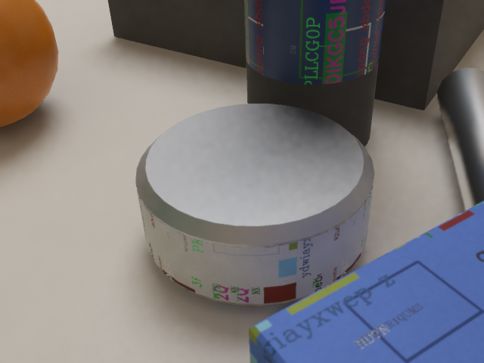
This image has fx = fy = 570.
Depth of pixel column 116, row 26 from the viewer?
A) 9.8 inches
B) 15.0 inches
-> B)
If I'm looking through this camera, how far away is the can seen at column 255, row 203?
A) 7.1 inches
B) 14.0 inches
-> A)
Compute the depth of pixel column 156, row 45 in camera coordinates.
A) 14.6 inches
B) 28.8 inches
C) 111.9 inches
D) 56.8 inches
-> A)
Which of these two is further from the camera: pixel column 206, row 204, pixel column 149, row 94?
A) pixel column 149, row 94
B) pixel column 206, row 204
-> A)
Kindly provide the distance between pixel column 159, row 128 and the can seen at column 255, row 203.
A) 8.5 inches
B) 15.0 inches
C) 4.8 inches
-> C)
